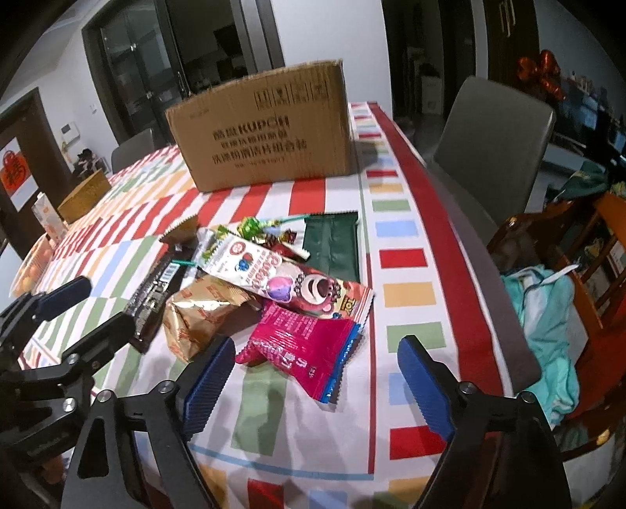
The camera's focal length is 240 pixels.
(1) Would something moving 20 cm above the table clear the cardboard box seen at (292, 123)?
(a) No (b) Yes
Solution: b
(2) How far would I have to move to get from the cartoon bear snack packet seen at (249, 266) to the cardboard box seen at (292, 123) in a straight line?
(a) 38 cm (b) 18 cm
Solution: b
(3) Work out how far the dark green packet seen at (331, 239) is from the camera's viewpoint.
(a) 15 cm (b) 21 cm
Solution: b
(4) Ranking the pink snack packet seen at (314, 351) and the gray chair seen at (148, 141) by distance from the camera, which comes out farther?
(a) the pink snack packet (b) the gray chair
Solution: b
